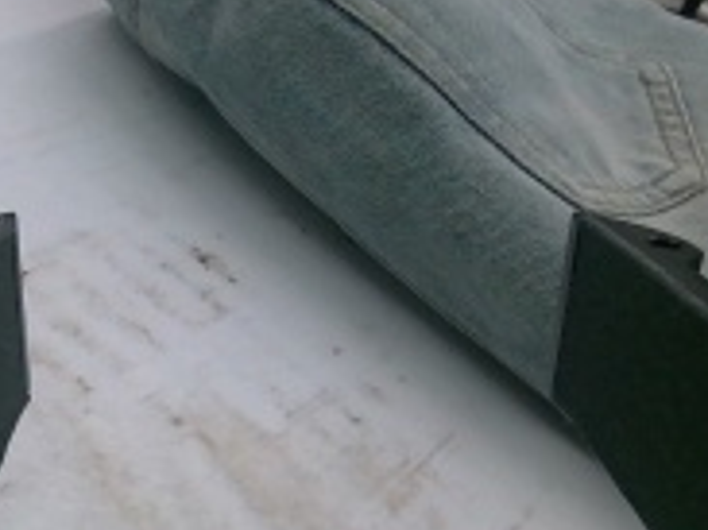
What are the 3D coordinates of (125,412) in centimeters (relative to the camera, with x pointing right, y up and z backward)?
(-4.9, -3.2, -17.6)

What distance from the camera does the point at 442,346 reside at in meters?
0.23

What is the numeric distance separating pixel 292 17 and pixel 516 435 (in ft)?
0.40

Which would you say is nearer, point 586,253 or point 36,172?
point 586,253

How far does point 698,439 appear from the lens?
8.8cm

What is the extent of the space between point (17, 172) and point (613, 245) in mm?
175

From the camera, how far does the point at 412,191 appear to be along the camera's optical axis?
0.22 m

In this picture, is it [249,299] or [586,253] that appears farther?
[249,299]

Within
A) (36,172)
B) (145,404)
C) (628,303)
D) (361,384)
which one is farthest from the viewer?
(36,172)

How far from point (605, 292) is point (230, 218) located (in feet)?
0.49

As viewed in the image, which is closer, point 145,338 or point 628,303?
point 628,303

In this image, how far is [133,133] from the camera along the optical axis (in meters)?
0.26

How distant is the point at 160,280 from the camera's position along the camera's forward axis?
0.21 m

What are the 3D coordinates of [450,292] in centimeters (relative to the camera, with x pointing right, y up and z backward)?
(2.3, -0.7, -21.6)

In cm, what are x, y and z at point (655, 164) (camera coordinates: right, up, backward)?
(8.2, 2.8, -24.8)

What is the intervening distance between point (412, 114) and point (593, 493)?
10.0 centimetres

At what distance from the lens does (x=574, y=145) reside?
0.763 feet

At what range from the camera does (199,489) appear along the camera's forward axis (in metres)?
0.17

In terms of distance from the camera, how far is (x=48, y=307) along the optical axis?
0.19 meters

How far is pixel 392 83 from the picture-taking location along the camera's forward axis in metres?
0.22

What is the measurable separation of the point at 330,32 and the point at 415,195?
0.05 meters

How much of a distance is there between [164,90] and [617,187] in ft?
0.48

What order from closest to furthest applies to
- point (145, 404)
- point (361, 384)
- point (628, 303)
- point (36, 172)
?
point (628, 303) < point (145, 404) < point (361, 384) < point (36, 172)
